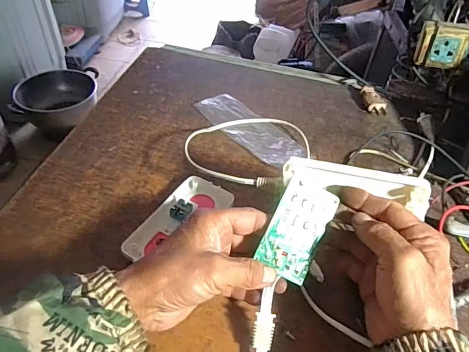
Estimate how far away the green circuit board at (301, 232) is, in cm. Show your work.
Endpoints: (323, 186), (280, 276)
Actual span ~ 8.7 cm
Span in pixels = sqrt((323 - 280)**2 + (276 - 186)**2) = 100 px
Focal length ~ 400 px
Distance from the camera = focal length * actual span / span in pixels = 400 * 8.7 / 100 = 34.8 cm
